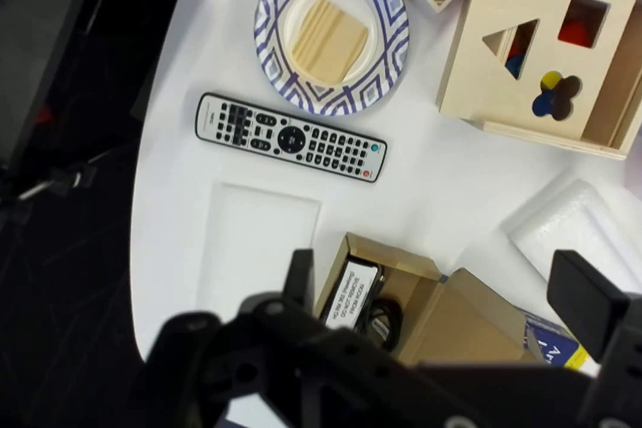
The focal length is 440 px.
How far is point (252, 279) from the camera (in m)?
0.552
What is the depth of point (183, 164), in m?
0.486
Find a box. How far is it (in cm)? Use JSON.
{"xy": [475, 82], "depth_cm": 35.8}
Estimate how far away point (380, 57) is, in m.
0.451
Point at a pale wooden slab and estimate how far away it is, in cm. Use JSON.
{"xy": [329, 45], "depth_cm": 44.9}
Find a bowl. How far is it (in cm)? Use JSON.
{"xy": [360, 96], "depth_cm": 45.1}
